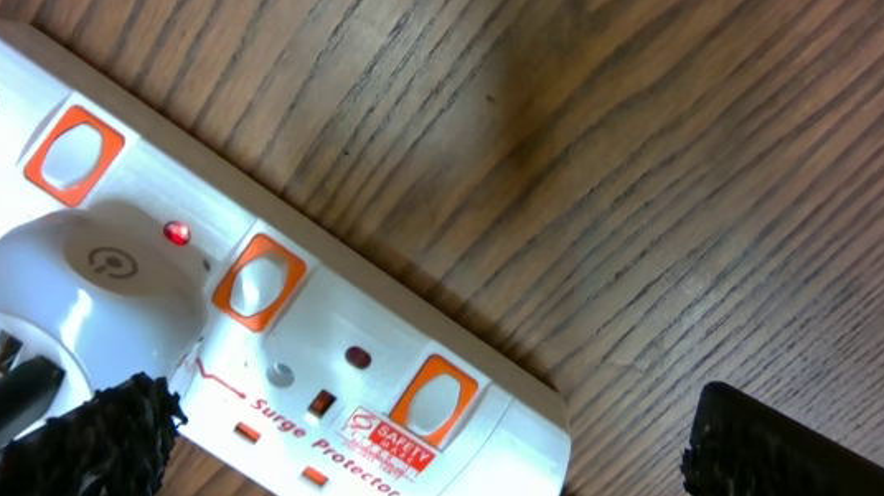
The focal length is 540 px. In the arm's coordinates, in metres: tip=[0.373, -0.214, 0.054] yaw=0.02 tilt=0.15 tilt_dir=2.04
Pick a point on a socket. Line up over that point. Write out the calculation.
Socket: at (347, 313)
Where the gripper would land: (452, 272)
Offset right in the picture ~ -0.026 m
Offset up in the picture ~ -0.004 m
Picture right, in the arm's axes = (cos(yaw), sin(yaw)) = (cos(0.02), sin(0.02)) = (1.000, 0.020)
Picture up, in the arm's axes = (-sin(yaw), cos(yaw)) = (-0.020, 1.000)
Move = offset right * picture right + offset up * picture up = -0.026 * (1.000, 0.020) + (-0.004) * (-0.020, 1.000) = (-0.026, -0.005) m
New position = tip + move = (0.373, -0.214) + (-0.026, -0.005) = (0.347, -0.219) m
Length of the move = sqrt((-0.026)**2 + (-0.005)**2) = 0.026 m
Lined up before moving (within 0.02 m)? 0.026 >= 0.02, so no
